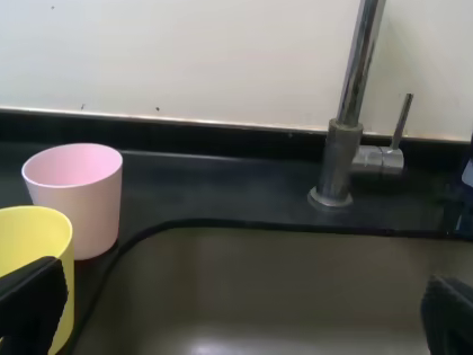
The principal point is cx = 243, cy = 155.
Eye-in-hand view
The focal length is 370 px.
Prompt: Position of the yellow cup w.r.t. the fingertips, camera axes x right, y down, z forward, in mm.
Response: (-155, 19, 148)

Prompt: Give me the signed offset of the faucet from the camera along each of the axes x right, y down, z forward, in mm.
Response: (114, 3, 398)

